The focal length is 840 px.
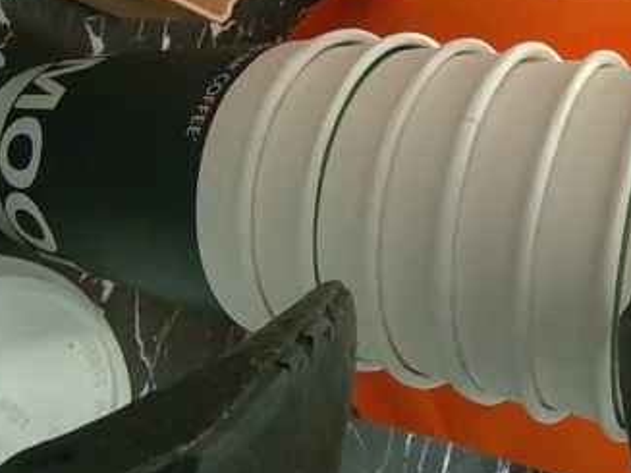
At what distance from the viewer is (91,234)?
0.767 feet

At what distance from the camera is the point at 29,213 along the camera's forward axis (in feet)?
0.819

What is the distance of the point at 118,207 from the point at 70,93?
0.129ft

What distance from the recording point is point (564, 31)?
1.037ft

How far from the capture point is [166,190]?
0.208 meters

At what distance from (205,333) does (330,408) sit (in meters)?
0.231

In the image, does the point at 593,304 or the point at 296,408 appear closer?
the point at 296,408

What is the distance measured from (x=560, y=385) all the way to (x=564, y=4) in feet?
0.707

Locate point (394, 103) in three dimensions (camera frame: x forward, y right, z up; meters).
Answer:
(0.174, 0.017, 0.028)

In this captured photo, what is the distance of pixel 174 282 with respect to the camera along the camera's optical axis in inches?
8.75

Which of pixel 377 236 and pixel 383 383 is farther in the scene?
pixel 383 383

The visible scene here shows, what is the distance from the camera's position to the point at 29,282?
24.6 centimetres

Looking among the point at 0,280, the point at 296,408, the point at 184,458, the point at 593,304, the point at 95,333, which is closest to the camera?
the point at 184,458

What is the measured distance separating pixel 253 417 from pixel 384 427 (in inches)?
16.59

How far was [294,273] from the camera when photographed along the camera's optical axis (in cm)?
18.6

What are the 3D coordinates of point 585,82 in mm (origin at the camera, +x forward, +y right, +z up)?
(157, 53, 31)

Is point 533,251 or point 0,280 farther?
point 0,280

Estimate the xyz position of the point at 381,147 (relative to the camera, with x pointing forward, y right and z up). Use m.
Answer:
(0.170, 0.014, 0.018)

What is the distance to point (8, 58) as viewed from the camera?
0.269 meters

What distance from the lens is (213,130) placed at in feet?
0.654

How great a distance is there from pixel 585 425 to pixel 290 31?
0.218 m

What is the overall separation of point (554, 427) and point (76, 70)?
253mm

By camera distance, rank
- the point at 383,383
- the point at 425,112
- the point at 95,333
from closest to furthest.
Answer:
the point at 425,112 < the point at 95,333 < the point at 383,383
